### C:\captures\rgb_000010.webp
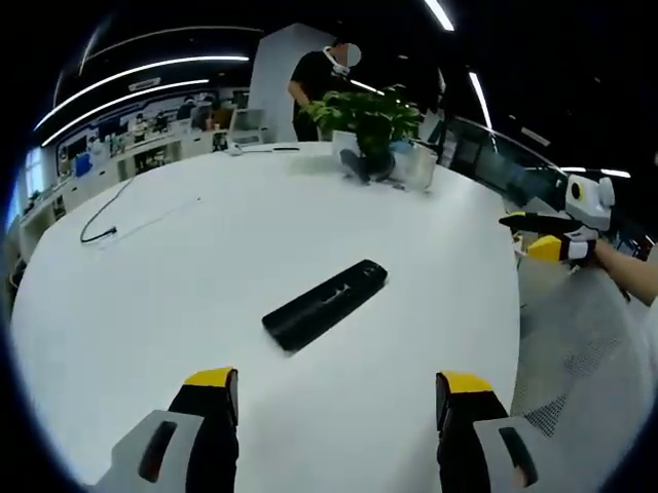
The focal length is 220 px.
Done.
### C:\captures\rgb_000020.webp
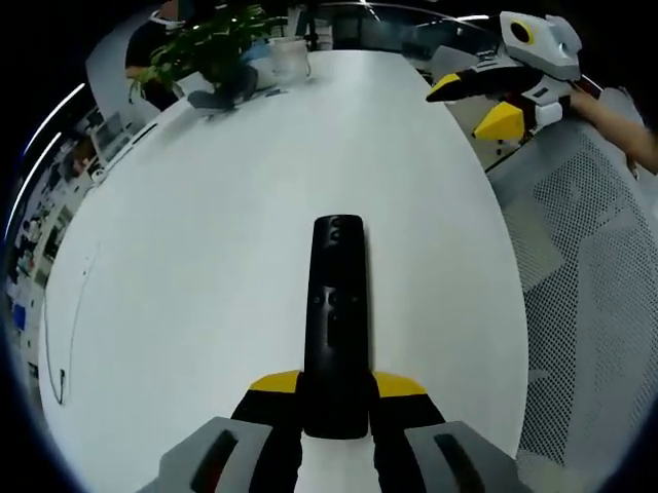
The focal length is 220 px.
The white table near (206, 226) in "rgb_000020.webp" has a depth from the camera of 0.187 m.
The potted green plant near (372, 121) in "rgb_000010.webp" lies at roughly 0.534 m from the camera.
